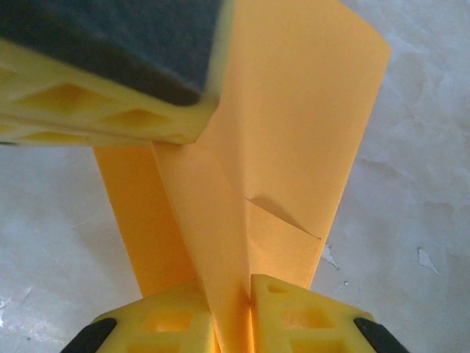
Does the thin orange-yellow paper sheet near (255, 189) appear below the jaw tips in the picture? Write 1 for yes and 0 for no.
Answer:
0
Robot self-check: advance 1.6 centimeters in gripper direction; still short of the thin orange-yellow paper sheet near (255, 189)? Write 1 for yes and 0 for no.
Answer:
1
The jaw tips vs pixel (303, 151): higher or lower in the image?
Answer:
lower
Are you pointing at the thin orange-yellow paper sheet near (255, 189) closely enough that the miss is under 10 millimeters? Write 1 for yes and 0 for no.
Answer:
0
